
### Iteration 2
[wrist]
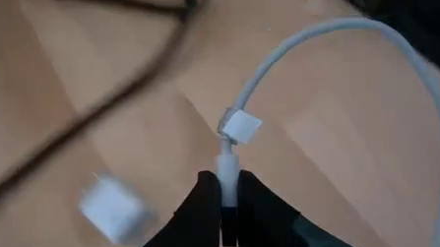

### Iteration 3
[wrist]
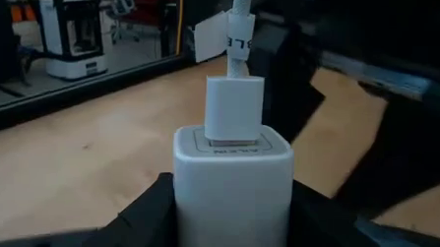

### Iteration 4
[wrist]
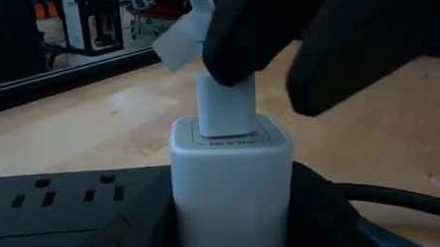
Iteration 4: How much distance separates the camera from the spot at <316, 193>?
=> roughly 89 mm
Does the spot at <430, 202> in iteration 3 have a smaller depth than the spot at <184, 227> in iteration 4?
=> no
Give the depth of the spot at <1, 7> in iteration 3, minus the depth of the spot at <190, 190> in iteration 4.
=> 2433 mm
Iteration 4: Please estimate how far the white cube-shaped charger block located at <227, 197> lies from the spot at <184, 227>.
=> roughly 15 mm
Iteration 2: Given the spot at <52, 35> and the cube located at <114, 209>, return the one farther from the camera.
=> the spot at <52, 35>
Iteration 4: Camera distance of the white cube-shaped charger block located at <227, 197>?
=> roughly 83 mm
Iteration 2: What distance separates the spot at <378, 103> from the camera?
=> roughly 262 mm
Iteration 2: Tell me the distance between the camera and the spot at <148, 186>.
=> roughly 252 mm
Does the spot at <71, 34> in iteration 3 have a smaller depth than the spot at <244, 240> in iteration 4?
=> no
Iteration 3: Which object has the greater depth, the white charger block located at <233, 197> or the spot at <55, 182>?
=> the spot at <55, 182>
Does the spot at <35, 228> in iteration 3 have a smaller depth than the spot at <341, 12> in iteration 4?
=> no
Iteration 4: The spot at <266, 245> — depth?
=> roughly 84 mm
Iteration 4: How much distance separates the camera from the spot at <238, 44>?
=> roughly 77 mm
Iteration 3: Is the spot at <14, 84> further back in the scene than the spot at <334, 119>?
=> yes
